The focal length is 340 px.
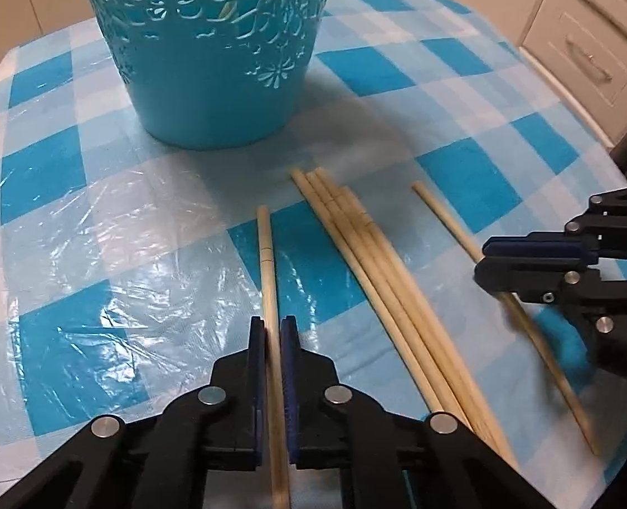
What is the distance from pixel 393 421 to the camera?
8.0 cm

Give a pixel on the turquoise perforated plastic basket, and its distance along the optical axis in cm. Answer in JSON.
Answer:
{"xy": [214, 18], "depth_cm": 9.8}

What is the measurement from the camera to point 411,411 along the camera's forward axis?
0.411 ft

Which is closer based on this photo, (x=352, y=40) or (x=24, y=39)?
(x=352, y=40)

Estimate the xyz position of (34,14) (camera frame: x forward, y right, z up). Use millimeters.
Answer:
(551, -781, 704)

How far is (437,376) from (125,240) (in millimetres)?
149

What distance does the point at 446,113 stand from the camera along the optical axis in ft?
0.702

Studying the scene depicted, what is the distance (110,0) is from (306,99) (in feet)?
0.435

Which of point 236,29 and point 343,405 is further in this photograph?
point 236,29

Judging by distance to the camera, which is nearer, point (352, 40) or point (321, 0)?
point (321, 0)

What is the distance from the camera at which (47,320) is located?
114 mm

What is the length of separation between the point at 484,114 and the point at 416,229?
0.445ft

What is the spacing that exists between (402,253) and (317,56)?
162 millimetres

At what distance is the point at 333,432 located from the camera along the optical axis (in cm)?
7.5

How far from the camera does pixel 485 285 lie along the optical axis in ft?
0.502

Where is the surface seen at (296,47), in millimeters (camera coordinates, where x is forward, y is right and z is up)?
(135, -5, 93)

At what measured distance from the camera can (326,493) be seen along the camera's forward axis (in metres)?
0.106

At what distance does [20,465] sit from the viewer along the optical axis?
81 mm
